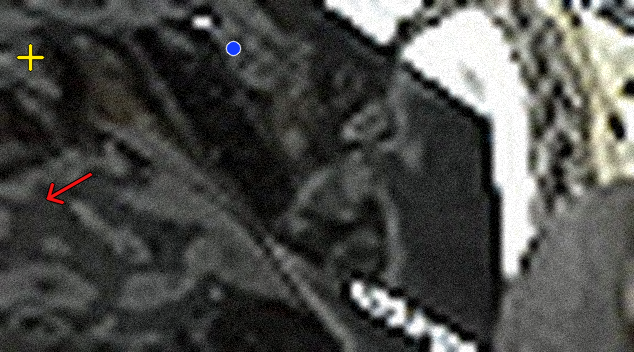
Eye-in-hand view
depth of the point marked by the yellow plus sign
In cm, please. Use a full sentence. The depth at the point marked by the yellow plus sign is 20.5 centimeters.
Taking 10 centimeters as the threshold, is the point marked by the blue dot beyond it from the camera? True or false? True.
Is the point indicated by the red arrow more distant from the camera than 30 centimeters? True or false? False.
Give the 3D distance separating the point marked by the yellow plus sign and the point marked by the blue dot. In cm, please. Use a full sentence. A string stretched from the point marked by the yellow plus sign to the point marked by the blue dot would measure 5.4 centimeters.
